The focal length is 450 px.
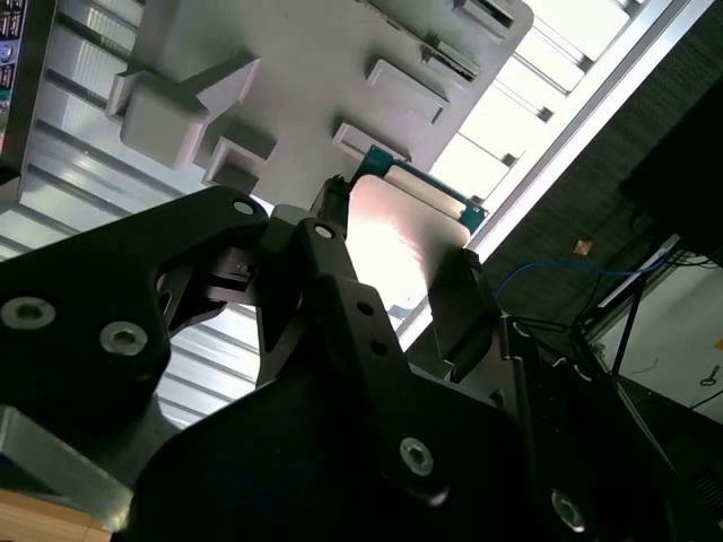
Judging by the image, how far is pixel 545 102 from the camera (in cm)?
31.5

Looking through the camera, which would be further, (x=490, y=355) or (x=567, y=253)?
(x=567, y=253)

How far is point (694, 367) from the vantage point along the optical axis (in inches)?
53.73

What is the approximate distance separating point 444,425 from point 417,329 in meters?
0.349

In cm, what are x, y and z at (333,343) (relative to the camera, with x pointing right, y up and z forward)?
(-0.5, -1.4, 8.1)

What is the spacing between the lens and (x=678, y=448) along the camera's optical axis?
5.168 feet

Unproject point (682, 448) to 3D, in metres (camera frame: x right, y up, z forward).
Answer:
(1.140, -0.637, 1.563)

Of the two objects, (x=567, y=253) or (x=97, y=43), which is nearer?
(x=97, y=43)

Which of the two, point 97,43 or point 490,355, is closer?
point 490,355

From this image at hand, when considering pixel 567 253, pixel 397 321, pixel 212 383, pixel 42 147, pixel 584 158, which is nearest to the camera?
pixel 42 147

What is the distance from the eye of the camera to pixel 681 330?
4.196ft

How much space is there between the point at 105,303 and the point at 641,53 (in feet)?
1.173

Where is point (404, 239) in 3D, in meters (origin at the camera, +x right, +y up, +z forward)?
(0.015, 0.010, 0.151)

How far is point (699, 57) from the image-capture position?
1034mm

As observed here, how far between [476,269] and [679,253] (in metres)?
1.203

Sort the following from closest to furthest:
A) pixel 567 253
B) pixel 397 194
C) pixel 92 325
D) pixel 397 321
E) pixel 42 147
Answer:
pixel 92 325 < pixel 397 194 < pixel 42 147 < pixel 397 321 < pixel 567 253

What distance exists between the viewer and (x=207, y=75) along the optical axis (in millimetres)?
225

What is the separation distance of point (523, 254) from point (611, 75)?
1072mm

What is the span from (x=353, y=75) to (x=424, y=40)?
5.1cm

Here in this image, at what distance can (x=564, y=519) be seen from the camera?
65 mm

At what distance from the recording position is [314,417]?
71mm

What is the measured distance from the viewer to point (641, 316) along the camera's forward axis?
1.246m

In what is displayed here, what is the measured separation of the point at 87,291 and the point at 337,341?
1.61 inches
